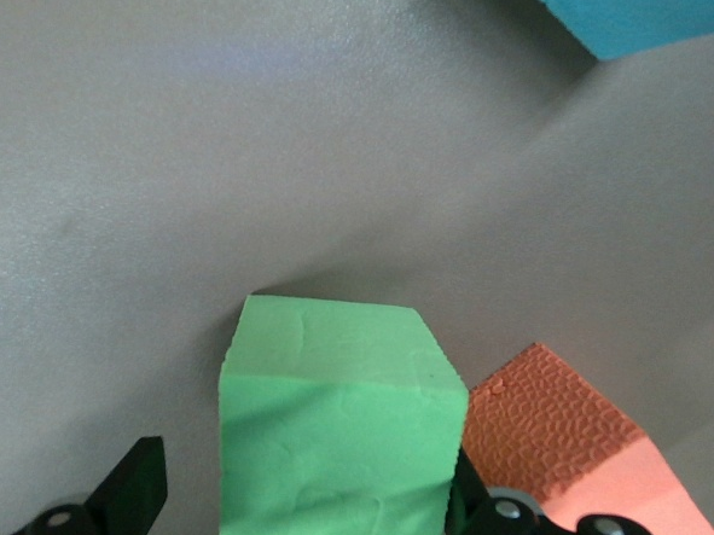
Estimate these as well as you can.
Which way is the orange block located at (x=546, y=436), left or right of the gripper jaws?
Confirmed: right.
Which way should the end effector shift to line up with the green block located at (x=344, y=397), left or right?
Going by the photo, right.
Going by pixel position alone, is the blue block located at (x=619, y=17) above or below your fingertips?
In the image, the blue block located at (x=619, y=17) is above the fingertips.
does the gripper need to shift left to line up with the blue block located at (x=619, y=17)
Nope
